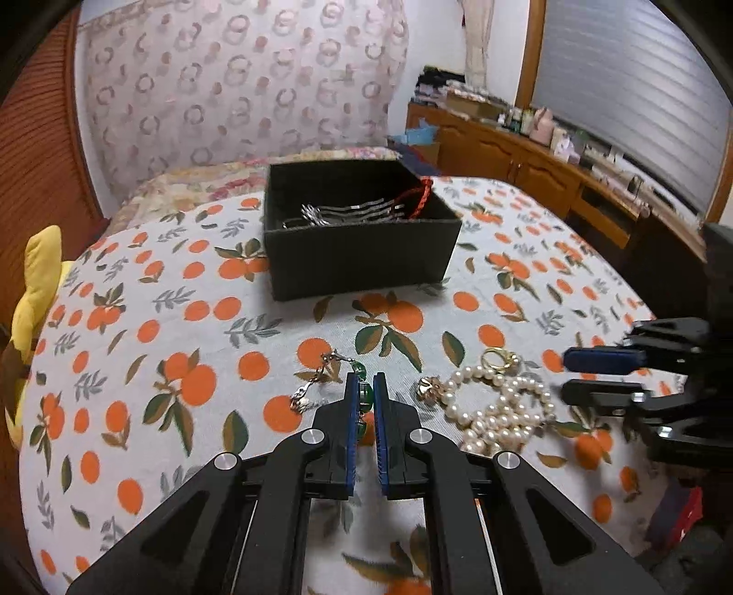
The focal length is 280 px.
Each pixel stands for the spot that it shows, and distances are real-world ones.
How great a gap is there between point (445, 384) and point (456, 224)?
0.339 feet

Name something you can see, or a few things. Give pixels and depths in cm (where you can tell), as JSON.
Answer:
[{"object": "gold ring", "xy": [496, 358]}, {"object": "green-stone bracelet", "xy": [365, 394]}, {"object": "black box", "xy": [358, 234], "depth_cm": 16.3}, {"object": "red cord", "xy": [423, 197]}, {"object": "yellow plush toy", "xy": [34, 293]}]

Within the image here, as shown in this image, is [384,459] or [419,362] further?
[419,362]

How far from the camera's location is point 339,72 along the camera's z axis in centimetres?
144.6

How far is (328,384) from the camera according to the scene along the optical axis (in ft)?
0.50

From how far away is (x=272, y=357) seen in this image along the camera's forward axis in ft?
0.52

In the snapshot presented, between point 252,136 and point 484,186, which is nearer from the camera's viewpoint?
point 484,186

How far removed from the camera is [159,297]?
0.18 m

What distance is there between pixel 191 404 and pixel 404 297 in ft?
0.52

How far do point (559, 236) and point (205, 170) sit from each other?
1379mm

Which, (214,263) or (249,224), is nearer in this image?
(214,263)

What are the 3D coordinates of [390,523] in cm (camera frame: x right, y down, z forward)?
(1.1, 9.8, 10.4)

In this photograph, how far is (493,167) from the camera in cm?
136.6

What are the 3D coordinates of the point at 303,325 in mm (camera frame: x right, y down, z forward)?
(-41, 9, 178)

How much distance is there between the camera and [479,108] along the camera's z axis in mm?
1298

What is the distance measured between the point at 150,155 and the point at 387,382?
2.17m

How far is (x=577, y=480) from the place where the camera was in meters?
0.11

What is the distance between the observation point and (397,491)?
0.07m
